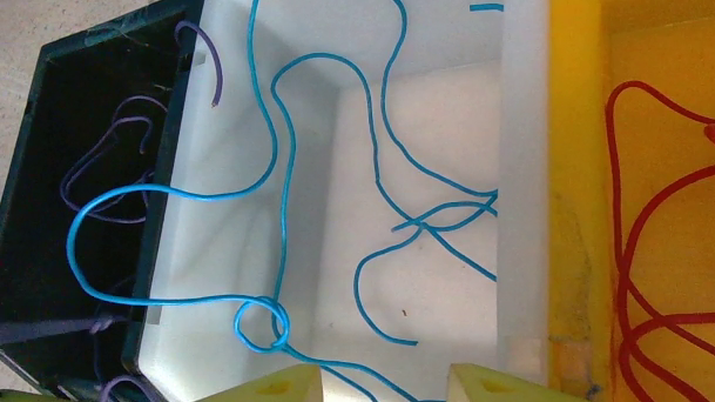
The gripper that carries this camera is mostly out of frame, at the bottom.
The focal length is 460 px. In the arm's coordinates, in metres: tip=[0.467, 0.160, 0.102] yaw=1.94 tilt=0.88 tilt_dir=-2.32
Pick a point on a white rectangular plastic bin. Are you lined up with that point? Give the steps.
White rectangular plastic bin: at (467, 87)
Where the gripper would land, going straight down: (493, 375)
Gap right in the image ≈ 0.000 m
Gap up in the image ≈ 0.116 m
Image right, in the arm's axes = (cos(yaw), sin(yaw)) = (cos(1.94), sin(1.94)) = (-0.361, 0.933)
Image up, in the arm's axes = (-sin(yaw), cos(yaw)) = (-0.933, -0.361)
Move = gap right * image right + gap up * image up = 0.000 * (-0.361, 0.933) + 0.116 * (-0.933, -0.361) = (-0.108, -0.042) m
Goal = tip + move = (0.467, 0.160) + (-0.108, -0.042) = (0.359, 0.118) m
Length of the move = sqrt((-0.108)^2 + (-0.042)^2) = 0.116 m
Lined up (within 0.02 m)? 0.116 >= 0.02, so no
